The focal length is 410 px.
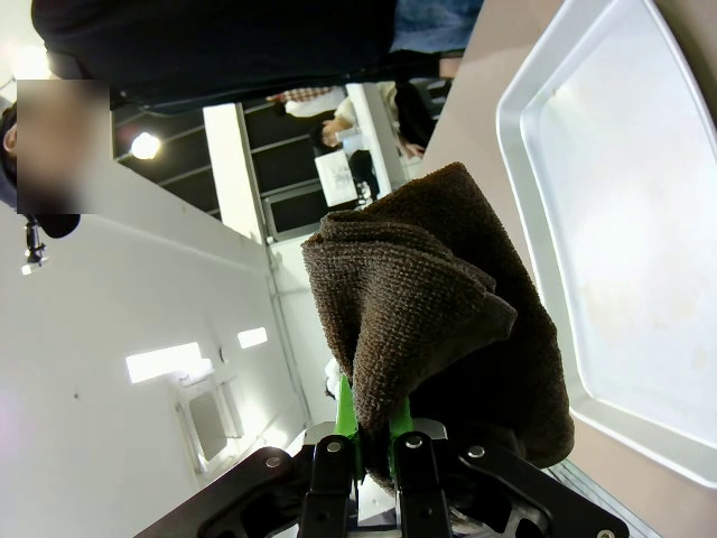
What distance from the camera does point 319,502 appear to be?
0.252ft

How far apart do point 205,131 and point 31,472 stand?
5419 millimetres

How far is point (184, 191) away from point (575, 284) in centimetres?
597.9

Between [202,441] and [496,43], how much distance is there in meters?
3.193

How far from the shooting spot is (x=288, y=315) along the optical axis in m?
5.880

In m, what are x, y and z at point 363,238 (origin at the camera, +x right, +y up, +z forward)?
(0.002, 0.011, 0.120)

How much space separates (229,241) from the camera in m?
4.728

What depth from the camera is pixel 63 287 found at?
1.822 metres

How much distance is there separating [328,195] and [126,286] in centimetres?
336.2

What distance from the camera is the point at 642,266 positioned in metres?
0.273

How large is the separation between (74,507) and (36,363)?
71.7 centimetres

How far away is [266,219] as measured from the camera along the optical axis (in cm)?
593.2

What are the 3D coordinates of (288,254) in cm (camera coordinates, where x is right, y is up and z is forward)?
(-102.0, 32.2, 592.9)

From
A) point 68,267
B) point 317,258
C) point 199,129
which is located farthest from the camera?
point 199,129

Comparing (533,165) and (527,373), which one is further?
(533,165)

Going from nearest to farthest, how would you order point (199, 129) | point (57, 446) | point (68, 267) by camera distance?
1. point (57, 446)
2. point (68, 267)
3. point (199, 129)

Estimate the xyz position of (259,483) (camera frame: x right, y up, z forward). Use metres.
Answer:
(-0.023, -0.047, 0.084)

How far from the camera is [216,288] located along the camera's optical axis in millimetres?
3997

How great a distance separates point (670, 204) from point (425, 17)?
50.9 cm

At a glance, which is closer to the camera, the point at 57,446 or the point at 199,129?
the point at 57,446

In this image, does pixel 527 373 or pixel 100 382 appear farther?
pixel 100 382

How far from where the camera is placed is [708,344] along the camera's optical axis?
20.3 centimetres

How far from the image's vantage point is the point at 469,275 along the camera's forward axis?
11.2 cm
